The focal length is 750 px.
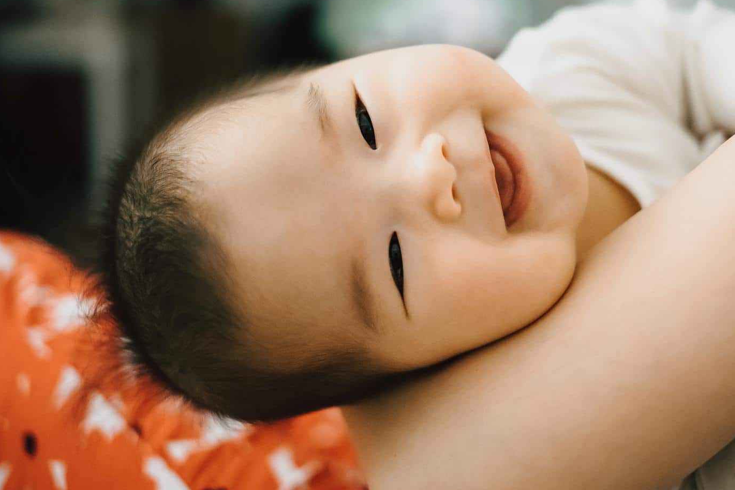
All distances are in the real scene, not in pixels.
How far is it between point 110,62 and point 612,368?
9.23 ft

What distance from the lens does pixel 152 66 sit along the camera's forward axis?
3.28 m

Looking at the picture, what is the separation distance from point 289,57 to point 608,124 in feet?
8.70

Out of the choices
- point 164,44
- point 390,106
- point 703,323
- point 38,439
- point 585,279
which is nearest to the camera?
point 703,323

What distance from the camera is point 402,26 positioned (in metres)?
2.59

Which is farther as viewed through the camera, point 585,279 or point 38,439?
point 38,439

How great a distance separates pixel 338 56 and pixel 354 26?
0.23m

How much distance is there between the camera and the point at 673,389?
413 millimetres

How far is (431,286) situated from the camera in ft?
1.88

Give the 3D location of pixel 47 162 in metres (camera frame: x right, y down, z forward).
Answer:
(-1.22, -0.32, 2.97)

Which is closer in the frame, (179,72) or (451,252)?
(451,252)

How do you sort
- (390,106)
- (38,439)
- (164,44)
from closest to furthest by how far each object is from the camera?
(390,106) < (38,439) < (164,44)

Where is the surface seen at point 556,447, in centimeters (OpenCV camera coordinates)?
(11, 12, 44)

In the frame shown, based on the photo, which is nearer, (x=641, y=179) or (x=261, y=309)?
(x=261, y=309)

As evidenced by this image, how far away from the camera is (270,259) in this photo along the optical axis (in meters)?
0.57

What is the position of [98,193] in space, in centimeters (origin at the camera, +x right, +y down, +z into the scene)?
(-27, -5, 79)

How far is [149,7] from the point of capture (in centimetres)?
334

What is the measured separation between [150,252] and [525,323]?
1.00 ft

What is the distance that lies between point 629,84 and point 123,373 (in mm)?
588

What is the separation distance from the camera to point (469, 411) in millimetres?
486

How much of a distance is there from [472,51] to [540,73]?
18 centimetres

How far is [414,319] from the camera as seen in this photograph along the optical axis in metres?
0.58

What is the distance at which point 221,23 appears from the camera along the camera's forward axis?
3340mm
